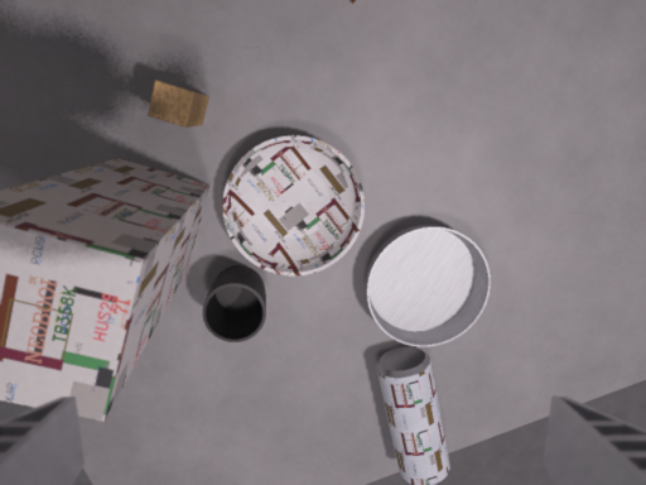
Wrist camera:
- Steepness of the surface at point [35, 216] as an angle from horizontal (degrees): 90 degrees
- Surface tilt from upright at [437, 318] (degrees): 89 degrees
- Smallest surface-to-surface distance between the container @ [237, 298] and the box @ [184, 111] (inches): 5.1 inches
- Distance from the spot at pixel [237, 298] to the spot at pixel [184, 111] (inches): 7.7 inches
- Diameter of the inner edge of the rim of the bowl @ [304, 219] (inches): 4.6 inches
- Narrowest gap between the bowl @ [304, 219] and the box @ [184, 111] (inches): 1.7 inches
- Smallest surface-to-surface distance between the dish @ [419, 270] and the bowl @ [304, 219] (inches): 1.1 inches
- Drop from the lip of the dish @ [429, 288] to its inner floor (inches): 1.0 inches
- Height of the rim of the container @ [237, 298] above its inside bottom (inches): 2.3 inches
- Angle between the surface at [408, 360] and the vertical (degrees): 0 degrees
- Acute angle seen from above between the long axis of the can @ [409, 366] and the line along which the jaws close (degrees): 77 degrees
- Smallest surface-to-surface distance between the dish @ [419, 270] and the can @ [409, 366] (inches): 0.3 inches
